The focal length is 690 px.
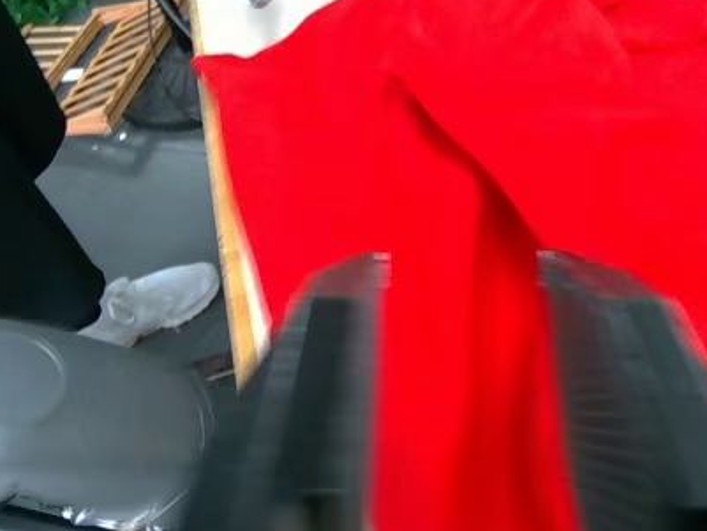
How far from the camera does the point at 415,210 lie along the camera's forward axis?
0.201 meters

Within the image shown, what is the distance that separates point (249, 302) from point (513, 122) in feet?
0.310

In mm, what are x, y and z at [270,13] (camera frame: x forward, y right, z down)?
(316, -38, -116)

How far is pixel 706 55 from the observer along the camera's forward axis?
0.221 meters

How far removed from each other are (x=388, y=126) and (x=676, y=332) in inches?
6.32

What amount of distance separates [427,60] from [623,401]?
17.2 cm

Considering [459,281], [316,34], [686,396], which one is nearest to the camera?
[686,396]

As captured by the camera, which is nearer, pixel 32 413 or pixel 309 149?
pixel 309 149

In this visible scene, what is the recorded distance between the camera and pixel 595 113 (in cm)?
20.5

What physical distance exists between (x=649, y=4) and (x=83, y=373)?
321 millimetres

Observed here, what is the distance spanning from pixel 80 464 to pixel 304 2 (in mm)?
252

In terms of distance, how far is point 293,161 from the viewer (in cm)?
22.3

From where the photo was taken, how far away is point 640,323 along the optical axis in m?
0.069

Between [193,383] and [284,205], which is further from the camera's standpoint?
[193,383]

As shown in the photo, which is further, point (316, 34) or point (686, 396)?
point (316, 34)

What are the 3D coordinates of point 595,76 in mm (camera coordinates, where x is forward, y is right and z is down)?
(219, 80, -62)

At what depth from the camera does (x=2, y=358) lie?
0.342 meters

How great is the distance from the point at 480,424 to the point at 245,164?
4.56 inches

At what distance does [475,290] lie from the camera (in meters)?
0.181

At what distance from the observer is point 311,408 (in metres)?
0.067

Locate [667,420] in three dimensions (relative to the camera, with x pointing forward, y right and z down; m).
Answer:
(0.062, 0.029, 0.014)

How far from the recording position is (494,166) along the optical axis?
19.6 cm

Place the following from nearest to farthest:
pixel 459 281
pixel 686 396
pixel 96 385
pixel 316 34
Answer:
pixel 686 396 < pixel 459 281 < pixel 316 34 < pixel 96 385
